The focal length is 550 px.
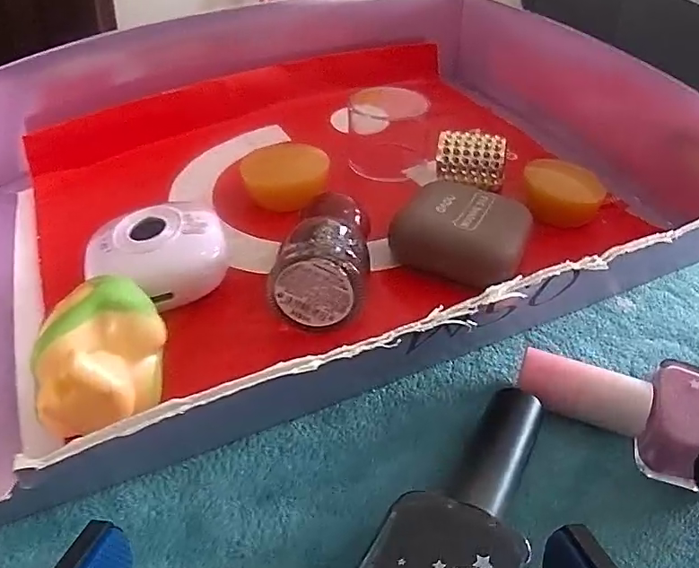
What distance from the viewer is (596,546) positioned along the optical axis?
89 millimetres

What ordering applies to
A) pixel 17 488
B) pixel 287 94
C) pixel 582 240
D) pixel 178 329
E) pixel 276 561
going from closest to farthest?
1. pixel 17 488
2. pixel 276 561
3. pixel 178 329
4. pixel 582 240
5. pixel 287 94

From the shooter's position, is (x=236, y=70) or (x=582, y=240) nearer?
(x=582, y=240)

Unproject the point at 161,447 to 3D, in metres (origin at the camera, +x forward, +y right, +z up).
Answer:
(0.120, -0.044, -0.037)

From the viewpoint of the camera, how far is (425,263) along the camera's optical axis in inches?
7.54

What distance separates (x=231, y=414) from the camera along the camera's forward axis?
0.122 meters

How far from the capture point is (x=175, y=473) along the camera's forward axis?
0.448ft

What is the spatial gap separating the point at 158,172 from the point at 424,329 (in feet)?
0.600

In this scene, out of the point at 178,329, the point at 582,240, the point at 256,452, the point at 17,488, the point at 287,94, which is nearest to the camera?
the point at 17,488

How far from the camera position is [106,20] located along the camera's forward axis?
77.8 cm

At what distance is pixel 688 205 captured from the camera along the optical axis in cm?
22.5

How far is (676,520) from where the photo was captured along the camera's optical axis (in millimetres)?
125

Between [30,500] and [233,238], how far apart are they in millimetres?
130

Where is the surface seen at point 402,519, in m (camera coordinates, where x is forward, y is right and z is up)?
(0.111, 0.012, -0.050)

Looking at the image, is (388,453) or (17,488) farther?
(388,453)

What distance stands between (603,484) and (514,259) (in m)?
0.081

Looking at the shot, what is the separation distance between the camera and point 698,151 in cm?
21.1

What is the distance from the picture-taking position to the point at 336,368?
0.124 m

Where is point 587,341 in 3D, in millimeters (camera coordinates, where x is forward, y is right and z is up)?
(178, 82, -18)

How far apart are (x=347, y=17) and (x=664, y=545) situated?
30.4 centimetres

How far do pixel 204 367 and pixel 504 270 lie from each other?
103mm

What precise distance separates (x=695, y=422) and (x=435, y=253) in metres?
0.101

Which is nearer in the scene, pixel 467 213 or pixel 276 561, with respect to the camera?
pixel 276 561
